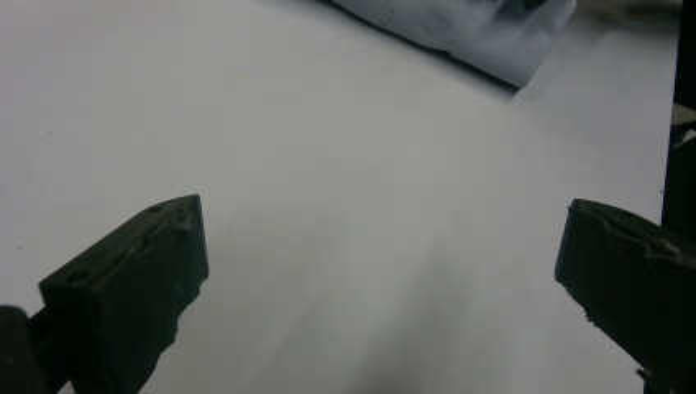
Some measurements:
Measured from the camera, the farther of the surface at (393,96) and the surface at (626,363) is the surface at (393,96).
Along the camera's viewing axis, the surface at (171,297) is 7.3 centimeters out.
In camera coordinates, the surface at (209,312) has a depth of 13.5 centimeters.
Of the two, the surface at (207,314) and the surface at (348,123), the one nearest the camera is the surface at (207,314).
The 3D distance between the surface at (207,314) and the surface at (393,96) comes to 16.2 centimeters.
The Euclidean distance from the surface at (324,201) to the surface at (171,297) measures 10.3 centimeters.
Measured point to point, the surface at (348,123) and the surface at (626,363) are 16.7 centimeters apart.
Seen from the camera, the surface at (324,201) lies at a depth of 17.1 centimeters.
